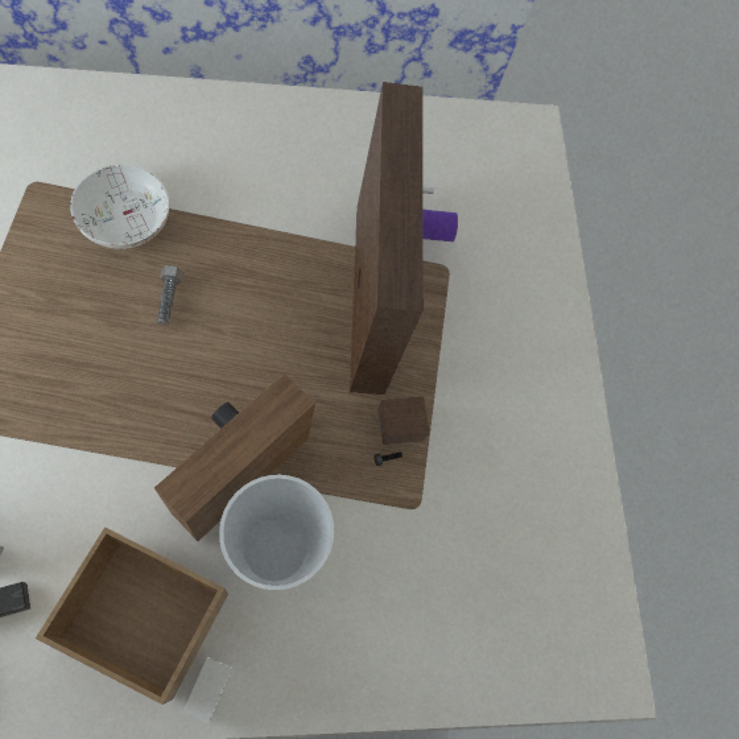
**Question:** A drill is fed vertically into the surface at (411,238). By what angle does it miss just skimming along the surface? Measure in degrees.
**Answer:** about 90°

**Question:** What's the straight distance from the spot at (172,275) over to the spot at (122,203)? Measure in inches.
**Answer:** about 4.2 inches

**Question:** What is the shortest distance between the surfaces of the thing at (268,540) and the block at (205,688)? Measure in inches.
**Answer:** about 2.7 inches

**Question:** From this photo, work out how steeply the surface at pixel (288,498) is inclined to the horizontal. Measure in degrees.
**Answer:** about 83°

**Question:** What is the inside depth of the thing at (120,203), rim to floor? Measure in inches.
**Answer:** about 0.8 inches

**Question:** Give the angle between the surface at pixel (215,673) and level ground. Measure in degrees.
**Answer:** about 0°

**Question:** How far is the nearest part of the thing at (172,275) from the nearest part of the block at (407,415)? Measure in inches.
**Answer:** about 8.7 inches

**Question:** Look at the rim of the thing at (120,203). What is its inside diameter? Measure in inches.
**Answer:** about 3.6 inches

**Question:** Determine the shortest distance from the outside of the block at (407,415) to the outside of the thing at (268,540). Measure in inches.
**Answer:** about 4.2 inches

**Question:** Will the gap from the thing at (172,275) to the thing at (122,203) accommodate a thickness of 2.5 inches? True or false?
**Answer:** false

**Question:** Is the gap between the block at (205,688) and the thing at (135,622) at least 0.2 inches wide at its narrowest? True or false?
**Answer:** true

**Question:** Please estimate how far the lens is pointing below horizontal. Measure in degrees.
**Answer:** about 67°

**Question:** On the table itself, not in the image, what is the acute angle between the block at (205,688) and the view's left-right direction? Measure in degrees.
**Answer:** about 69°

